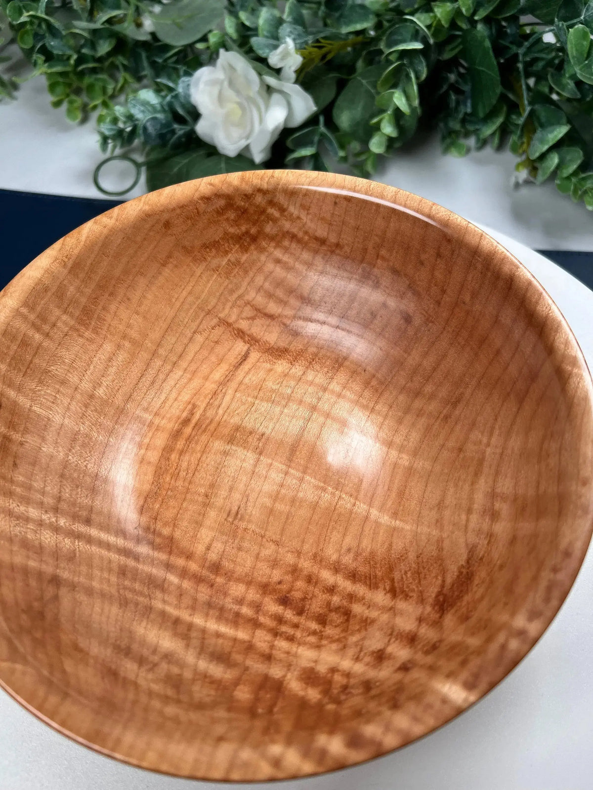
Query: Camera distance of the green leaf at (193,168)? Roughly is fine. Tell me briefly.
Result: Around 0.56 meters.
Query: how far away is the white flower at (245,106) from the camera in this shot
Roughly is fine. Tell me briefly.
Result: The camera is 0.53 meters from the white flower at (245,106).
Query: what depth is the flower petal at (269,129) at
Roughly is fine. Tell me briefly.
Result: Estimated at 0.53 meters.
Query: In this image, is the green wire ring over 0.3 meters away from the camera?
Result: Yep
